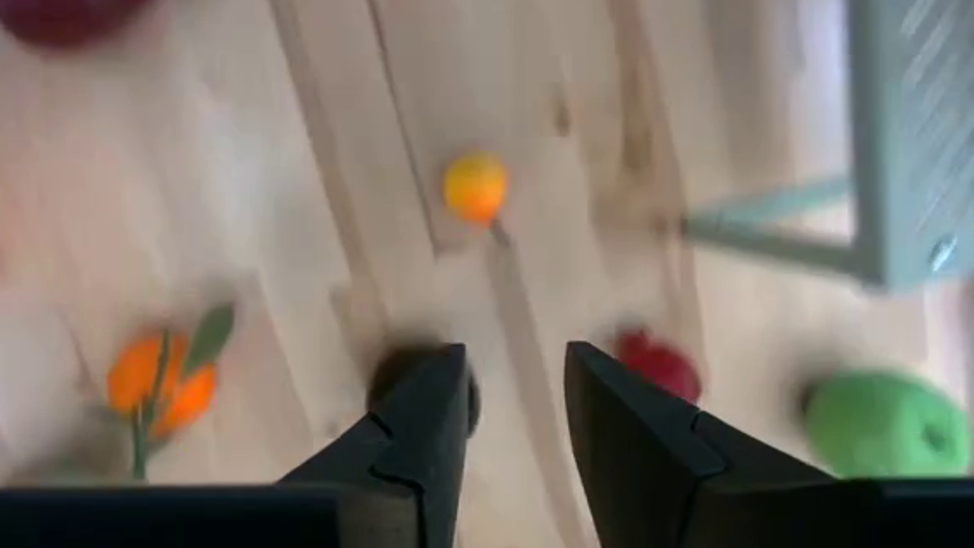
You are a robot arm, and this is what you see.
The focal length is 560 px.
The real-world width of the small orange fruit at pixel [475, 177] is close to 30 mm.
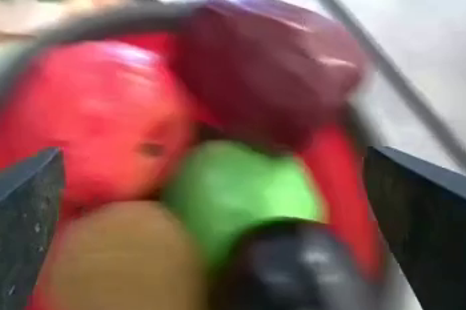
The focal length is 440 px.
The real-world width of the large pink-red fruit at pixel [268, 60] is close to 75 mm.
